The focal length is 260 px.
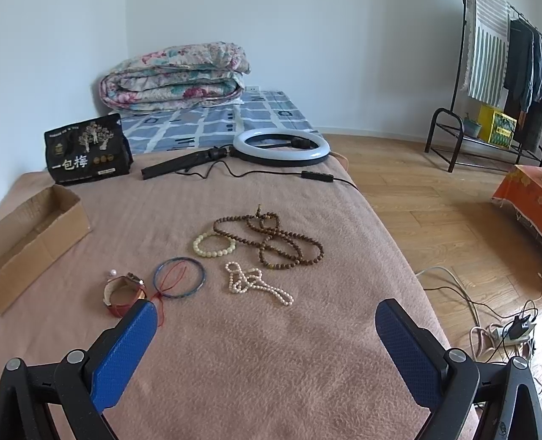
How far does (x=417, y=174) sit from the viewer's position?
53.11 inches

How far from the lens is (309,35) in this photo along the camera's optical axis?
4.432ft

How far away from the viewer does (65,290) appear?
0.916 ft

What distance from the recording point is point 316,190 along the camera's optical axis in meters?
0.502

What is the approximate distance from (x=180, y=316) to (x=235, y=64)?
3.638 feet

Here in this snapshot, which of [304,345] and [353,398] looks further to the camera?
[304,345]

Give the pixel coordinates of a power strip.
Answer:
(513, 332)

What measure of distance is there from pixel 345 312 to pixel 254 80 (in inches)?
63.17

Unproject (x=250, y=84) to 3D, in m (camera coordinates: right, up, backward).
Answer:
(-0.129, 0.883, -1.530)

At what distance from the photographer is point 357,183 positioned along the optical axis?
47.98 inches

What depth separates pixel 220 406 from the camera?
0.640 feet

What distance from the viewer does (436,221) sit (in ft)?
3.225

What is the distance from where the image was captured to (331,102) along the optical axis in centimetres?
165.2

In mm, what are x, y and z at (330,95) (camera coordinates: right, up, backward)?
(412, 859, -1618)

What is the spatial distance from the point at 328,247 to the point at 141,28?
175.0 cm

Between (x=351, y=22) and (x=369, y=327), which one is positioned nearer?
(x=369, y=327)

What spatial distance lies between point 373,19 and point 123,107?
64.74 inches
